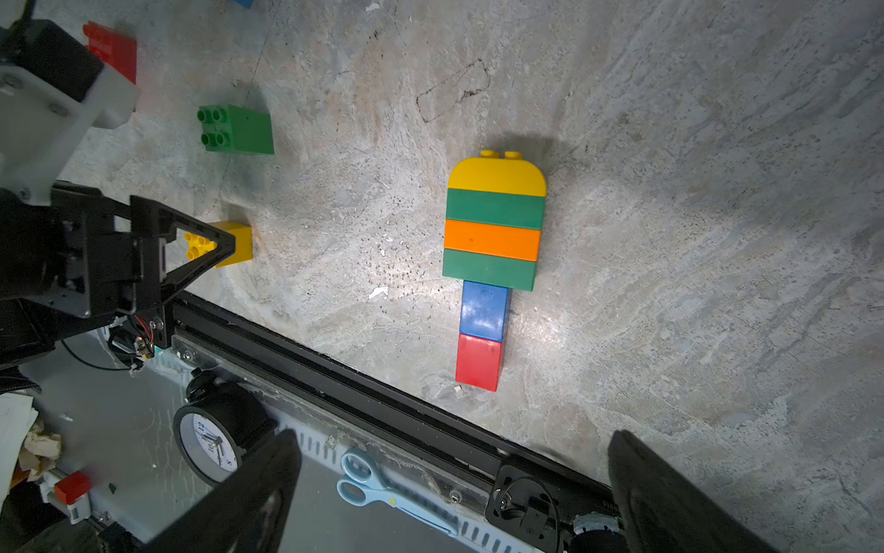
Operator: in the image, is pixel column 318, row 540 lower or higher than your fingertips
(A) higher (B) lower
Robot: B
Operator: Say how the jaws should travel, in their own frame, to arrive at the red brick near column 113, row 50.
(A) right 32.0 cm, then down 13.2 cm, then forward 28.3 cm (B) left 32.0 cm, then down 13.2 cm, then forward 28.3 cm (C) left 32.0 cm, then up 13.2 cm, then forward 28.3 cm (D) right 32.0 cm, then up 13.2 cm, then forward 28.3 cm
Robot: C
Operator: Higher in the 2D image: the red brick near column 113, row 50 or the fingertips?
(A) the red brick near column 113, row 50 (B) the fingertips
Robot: A
